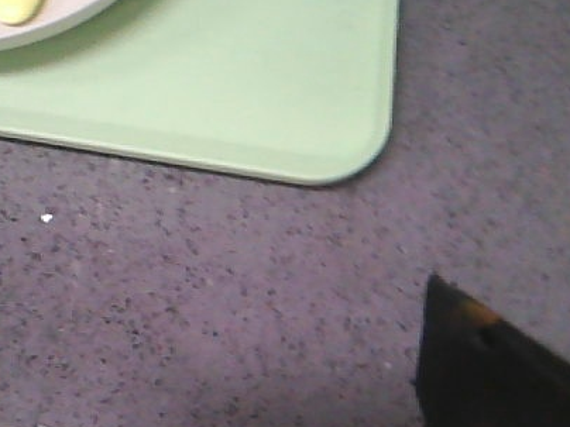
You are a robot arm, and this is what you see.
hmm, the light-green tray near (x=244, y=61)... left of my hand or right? right
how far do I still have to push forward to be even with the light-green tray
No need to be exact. 23 cm
